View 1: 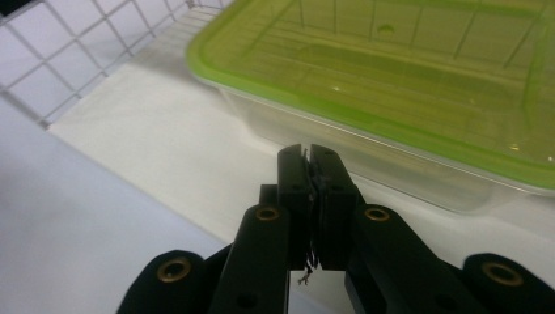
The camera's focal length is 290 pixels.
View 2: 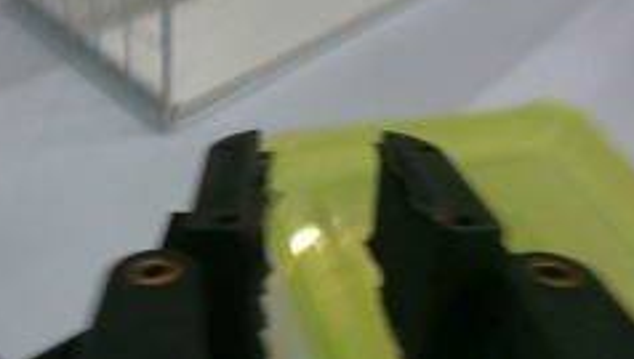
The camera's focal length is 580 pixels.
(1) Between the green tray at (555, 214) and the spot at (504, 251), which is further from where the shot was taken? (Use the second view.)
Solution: Comparing how far the spot at (504, 251) and the green tray at (555, 214) are from the camera, the farther is the green tray at (555, 214).
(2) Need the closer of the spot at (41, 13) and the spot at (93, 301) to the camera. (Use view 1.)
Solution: Checking the spot at (41, 13) against the spot at (93, 301), the one with less depth is the spot at (93, 301).
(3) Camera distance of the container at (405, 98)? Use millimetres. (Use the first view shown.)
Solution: The camera is separated from the container at (405, 98) by 160 millimetres.
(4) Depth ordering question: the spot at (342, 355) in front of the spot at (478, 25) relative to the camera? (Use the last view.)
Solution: yes
